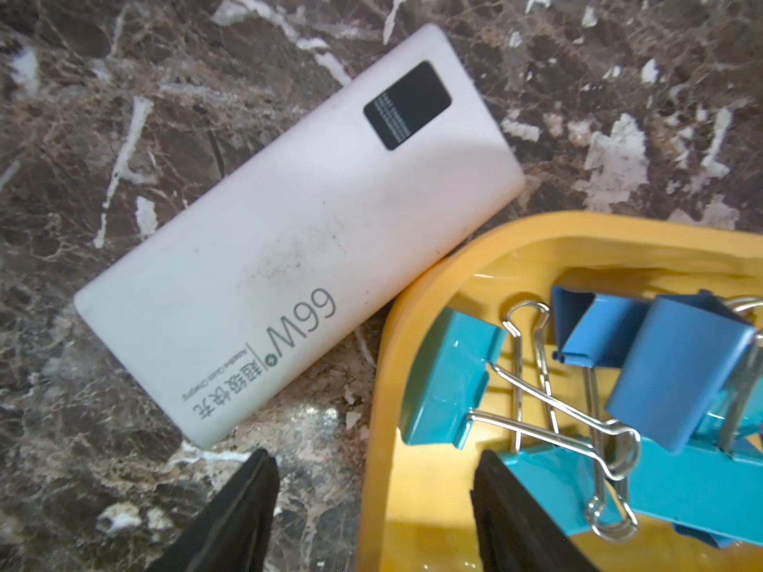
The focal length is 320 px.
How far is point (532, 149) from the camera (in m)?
0.144
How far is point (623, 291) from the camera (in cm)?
14.6
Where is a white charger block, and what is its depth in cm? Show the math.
Pixel: (255, 280)
Edges: (134, 377), (485, 106)
Span in pixels = √((485 - 134)² + (377 - 106)²) = 443 px
True span ≈ 14.3 cm
Depth = focal length × true span / span in pixels = 320 × 14.3 / 443 = 10.3 cm
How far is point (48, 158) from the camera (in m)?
0.117
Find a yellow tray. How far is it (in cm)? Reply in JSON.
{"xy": [427, 541], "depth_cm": 14.8}
